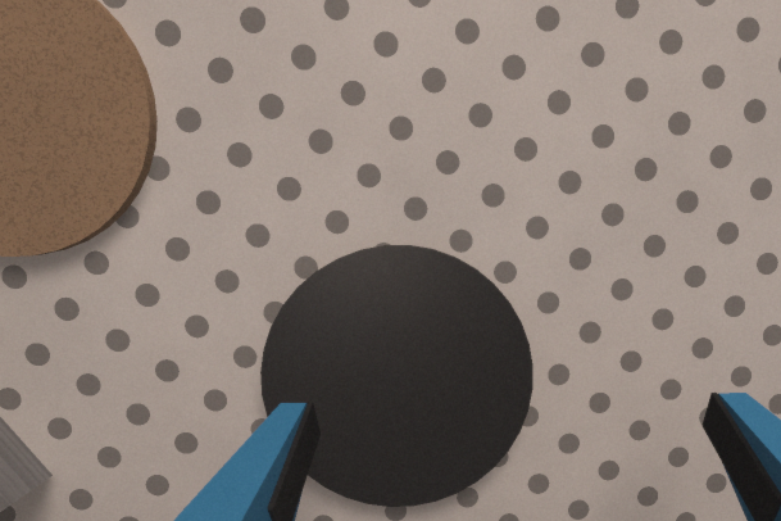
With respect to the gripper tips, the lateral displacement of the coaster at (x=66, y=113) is 12.8 cm left.
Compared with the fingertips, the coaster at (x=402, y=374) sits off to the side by 3.3 cm left.
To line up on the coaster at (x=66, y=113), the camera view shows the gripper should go up.
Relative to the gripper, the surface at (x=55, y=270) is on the left.
